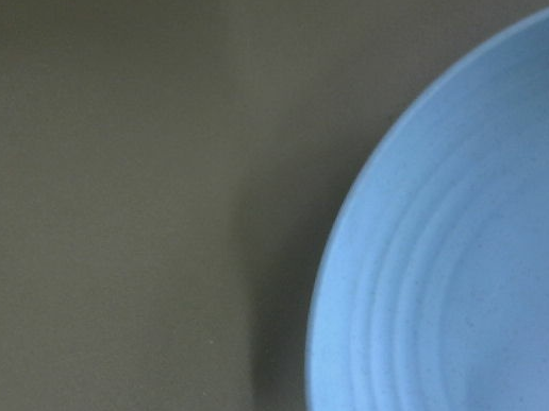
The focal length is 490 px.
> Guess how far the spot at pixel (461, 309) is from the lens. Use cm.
16.4
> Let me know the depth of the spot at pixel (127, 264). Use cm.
17.4
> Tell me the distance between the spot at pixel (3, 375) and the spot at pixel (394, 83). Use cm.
17.0
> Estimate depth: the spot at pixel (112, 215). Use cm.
17.4
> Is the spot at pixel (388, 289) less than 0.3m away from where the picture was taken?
Yes
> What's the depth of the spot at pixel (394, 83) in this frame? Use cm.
16.9
